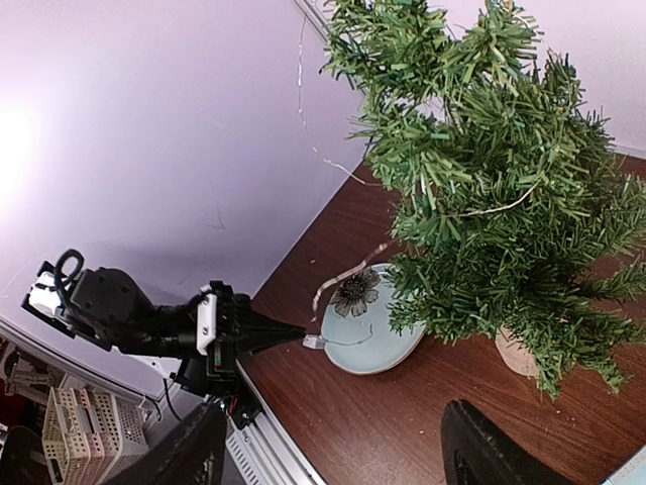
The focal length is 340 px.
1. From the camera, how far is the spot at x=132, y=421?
About 703 millimeters
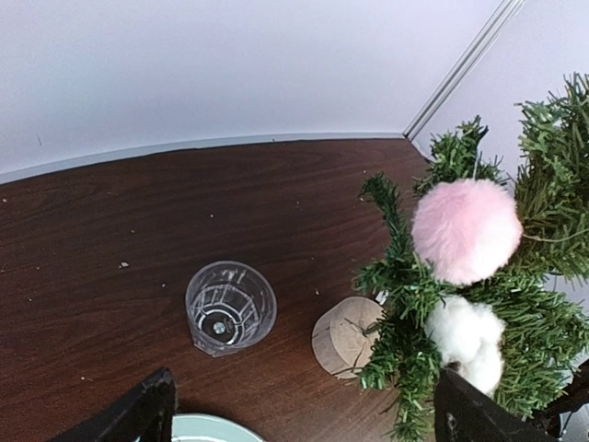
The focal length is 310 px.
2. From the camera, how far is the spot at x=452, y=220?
About 140 millimeters
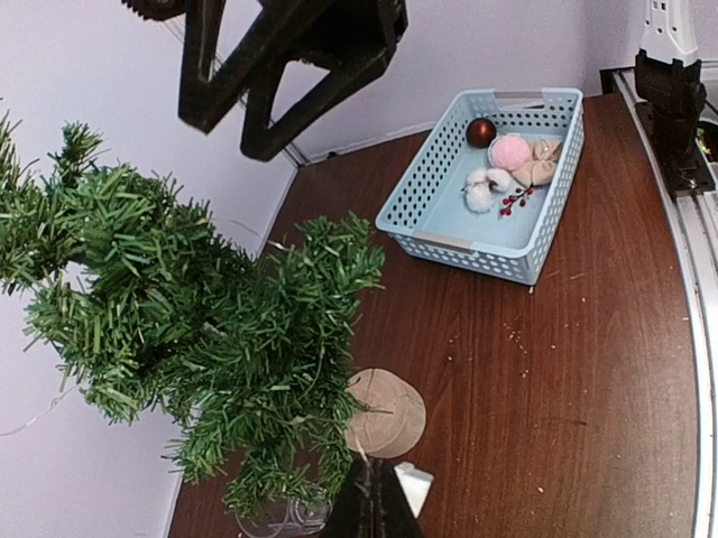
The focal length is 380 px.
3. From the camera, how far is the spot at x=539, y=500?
About 293 millimeters
